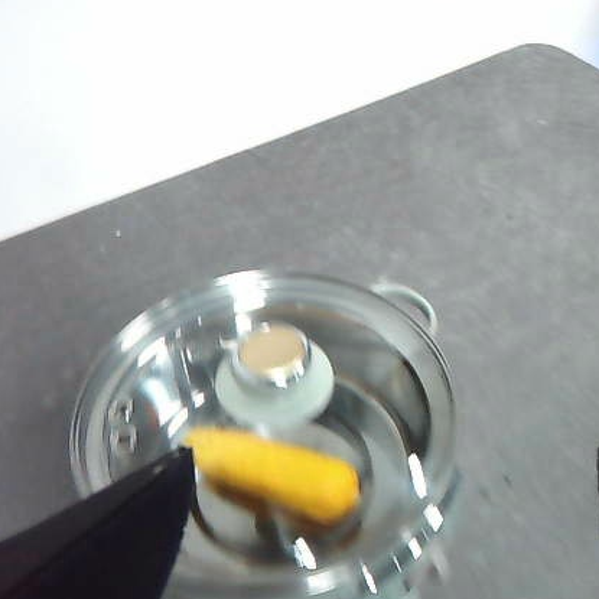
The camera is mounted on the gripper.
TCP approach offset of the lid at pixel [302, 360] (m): 0.235
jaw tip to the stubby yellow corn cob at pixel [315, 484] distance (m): 0.325
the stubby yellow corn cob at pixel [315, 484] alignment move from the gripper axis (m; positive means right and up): [-0.055, -0.180]
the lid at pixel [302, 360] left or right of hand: left
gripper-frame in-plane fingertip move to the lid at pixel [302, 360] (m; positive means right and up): [-0.055, -0.076]
